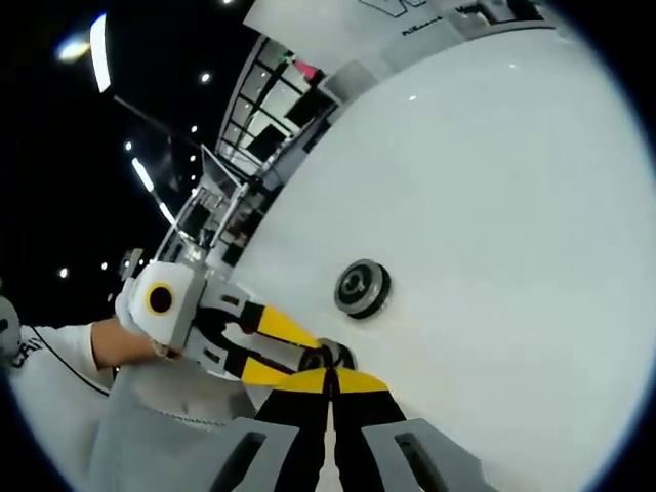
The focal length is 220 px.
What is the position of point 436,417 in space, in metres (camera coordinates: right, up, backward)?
(0.053, -0.079, -0.079)

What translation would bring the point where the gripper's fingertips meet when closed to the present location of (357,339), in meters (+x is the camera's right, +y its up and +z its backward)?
(0.015, 0.006, -0.023)

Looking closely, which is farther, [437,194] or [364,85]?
[364,85]

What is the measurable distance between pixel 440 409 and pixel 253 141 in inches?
118.97

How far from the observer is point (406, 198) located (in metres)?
0.192

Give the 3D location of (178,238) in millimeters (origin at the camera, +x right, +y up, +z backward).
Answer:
(-3849, 603, -4499)

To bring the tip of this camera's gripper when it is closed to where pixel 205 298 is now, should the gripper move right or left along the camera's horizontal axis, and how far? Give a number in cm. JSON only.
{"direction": "left", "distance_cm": 11.4}

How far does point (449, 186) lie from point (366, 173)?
15.1 centimetres

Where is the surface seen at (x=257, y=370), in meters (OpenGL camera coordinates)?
(-0.054, -0.081, -0.141)

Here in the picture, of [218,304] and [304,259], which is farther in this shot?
[304,259]

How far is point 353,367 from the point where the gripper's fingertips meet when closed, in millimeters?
18

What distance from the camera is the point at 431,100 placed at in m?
0.272

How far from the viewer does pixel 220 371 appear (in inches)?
5.67

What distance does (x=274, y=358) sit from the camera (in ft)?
0.692

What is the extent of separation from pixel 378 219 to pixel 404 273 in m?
0.076

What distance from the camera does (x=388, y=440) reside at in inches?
1.81

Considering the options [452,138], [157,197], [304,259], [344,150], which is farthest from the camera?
[157,197]

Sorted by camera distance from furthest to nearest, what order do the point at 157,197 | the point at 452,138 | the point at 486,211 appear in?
the point at 157,197 → the point at 452,138 → the point at 486,211

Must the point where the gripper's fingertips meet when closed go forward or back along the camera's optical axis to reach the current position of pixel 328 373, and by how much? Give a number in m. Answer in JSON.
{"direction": "back", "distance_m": 0.030}

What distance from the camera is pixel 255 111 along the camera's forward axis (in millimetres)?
3284

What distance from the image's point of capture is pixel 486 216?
11.6 cm

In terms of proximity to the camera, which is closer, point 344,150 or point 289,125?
point 344,150

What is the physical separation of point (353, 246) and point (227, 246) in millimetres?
4040

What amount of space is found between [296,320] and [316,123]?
7.503 ft

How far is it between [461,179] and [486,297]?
106 millimetres

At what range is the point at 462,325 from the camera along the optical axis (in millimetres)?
98

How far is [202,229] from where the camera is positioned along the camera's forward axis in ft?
10.678
